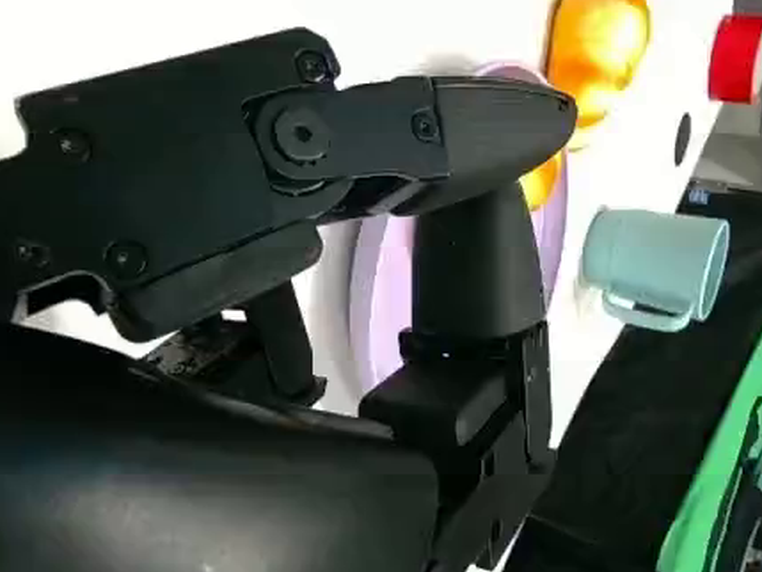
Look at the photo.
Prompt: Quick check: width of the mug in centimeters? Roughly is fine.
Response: Roughly 12 centimeters.

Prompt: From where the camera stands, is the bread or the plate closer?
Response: The plate.

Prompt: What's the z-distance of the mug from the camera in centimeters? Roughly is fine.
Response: Roughly 52 centimeters.

